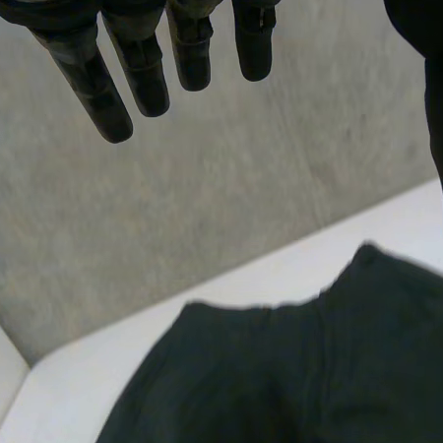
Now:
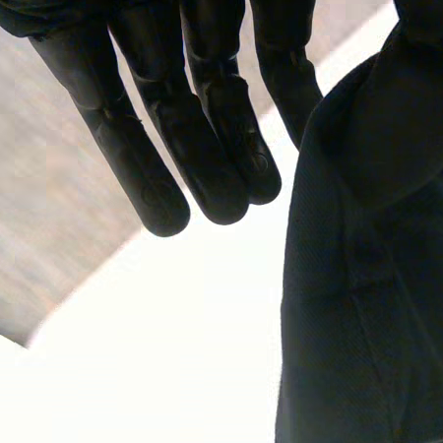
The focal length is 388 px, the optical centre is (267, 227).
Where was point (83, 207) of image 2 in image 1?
[147, 245]
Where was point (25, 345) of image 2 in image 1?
[31, 365]
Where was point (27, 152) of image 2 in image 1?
[120, 176]
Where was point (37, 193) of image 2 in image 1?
[112, 217]
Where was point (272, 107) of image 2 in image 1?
[364, 209]
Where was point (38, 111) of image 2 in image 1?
[147, 143]
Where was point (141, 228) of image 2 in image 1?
[193, 285]
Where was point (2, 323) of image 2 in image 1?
[20, 334]
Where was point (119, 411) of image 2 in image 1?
out of view
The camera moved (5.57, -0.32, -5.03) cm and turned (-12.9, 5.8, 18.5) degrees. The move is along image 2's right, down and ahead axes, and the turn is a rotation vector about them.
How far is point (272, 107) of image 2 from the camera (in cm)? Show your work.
Same point in image 1: (364, 209)
Lens distortion: small
With the camera's turn undone = (364, 209) rotated by (12.9, -5.8, -18.5) degrees = (302, 97)
Disparity in x = 302 - 272 = 30 px
Pixels from centre = 302 - 267 = 35 px
Depth = (focal length × move right - pixels from centre × move ahead) / disparity = (388 × 5.57 - 35 × (-5.03)) / 30 = (2161.16 - (-176.05)) / 30 = 2337.21 / 30 = 77.9 cm
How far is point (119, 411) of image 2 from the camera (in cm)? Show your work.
Same point in image 1: out of view, so can't triangulate
Depth ≈ 45.0 cm
